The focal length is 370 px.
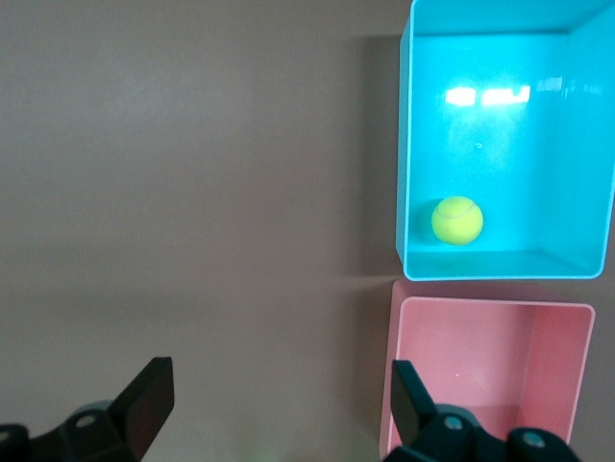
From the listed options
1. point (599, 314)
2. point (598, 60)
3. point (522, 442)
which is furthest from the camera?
point (599, 314)

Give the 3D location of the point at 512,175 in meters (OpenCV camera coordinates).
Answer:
(0.289, -0.081, 0.526)

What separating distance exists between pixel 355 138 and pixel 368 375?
36.3 centimetres

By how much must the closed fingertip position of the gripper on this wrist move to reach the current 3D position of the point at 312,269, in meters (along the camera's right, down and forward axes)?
(0.015, -0.005, 0.383)

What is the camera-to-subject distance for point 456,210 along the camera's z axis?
0.479 metres

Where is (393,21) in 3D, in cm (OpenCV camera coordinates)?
(10.9, -27.6, 48.3)

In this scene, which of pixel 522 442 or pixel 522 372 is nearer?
pixel 522 442

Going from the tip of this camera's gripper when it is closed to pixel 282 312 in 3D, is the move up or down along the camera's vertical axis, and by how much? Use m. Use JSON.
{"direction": "down", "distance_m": 0.060}

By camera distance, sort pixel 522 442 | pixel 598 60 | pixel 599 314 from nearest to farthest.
1. pixel 522 442
2. pixel 598 60
3. pixel 599 314

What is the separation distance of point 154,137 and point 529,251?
0.552m

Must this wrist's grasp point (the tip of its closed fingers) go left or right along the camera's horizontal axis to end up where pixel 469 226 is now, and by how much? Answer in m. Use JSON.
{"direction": "right", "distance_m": 0.217}

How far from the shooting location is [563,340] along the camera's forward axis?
0.508 meters

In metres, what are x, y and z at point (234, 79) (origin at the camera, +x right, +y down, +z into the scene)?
(-0.100, -0.204, 0.493)

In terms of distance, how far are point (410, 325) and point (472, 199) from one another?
20.6 cm

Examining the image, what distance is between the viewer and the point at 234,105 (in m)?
0.499

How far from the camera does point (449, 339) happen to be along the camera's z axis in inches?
22.35

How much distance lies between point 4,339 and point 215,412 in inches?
13.76

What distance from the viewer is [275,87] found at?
49.5 centimetres

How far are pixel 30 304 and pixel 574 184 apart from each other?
0.792m

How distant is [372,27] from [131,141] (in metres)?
0.359

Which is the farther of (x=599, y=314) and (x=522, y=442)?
(x=599, y=314)

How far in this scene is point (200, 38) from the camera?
1.590ft

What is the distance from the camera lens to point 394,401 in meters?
0.141

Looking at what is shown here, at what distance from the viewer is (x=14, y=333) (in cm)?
57.5

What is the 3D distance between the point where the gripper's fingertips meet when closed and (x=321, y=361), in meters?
0.438

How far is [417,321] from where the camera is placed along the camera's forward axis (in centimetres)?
56.0
